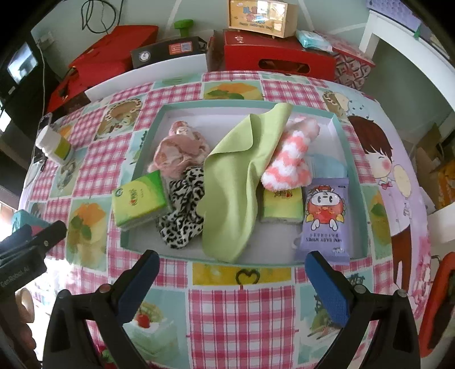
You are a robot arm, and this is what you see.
Not the length, the width: how wide is the green cloth? In centimetres, please. Reply in plain English.
Around 6.2 centimetres across.
Say which is nearer to the lens: the tray or the purple packet. Reply in plain English.
The purple packet is closer.
